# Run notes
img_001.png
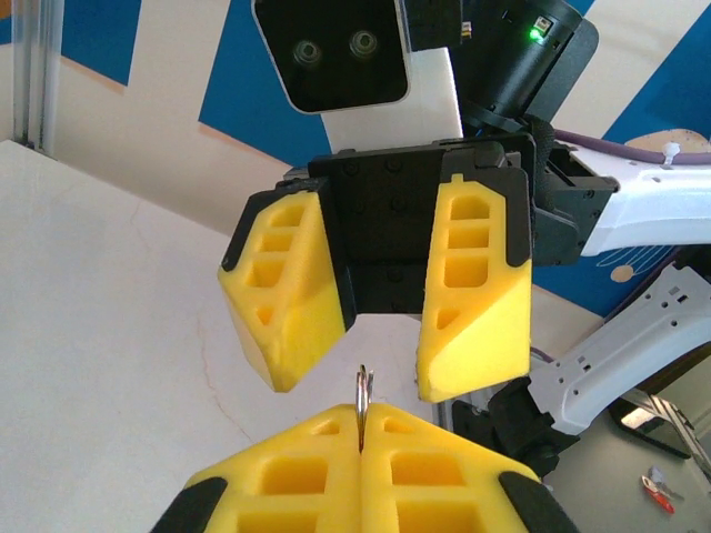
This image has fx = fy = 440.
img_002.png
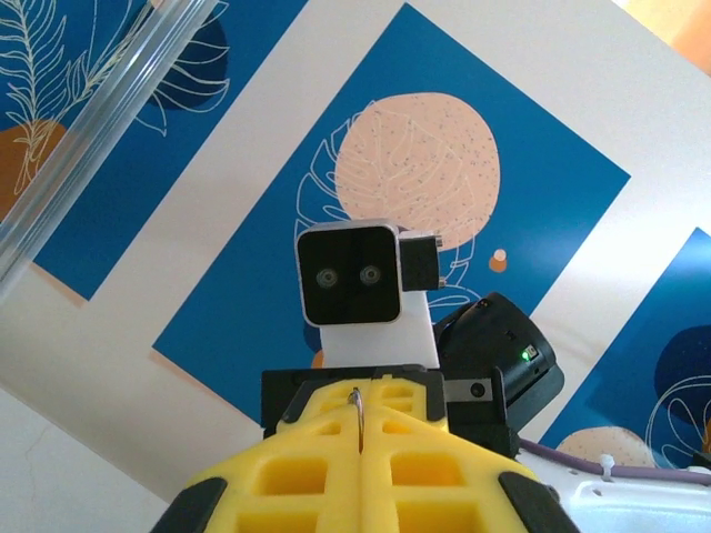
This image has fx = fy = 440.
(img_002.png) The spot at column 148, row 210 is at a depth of 62 cm.
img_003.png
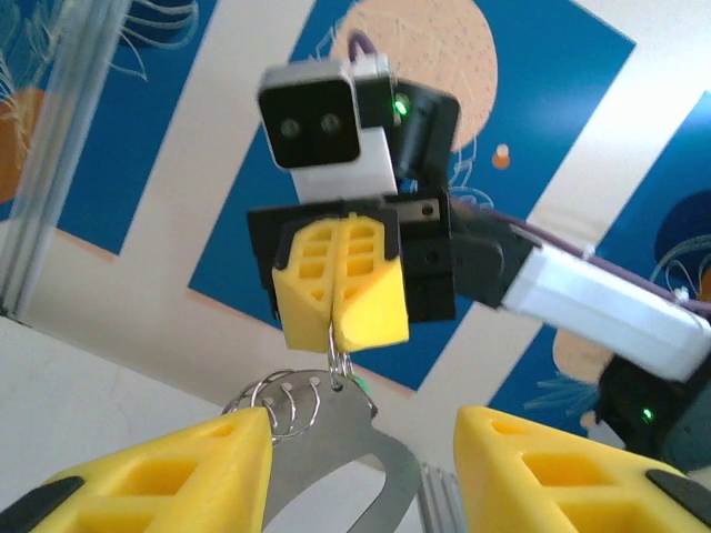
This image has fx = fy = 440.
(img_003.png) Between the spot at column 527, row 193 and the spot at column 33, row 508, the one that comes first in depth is the spot at column 33, row 508.
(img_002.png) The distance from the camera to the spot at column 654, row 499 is 28 cm.
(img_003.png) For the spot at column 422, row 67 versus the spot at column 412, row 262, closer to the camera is the spot at column 412, row 262.
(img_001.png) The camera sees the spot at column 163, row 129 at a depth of 68 cm.
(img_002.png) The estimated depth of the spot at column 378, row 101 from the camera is 62 cm.
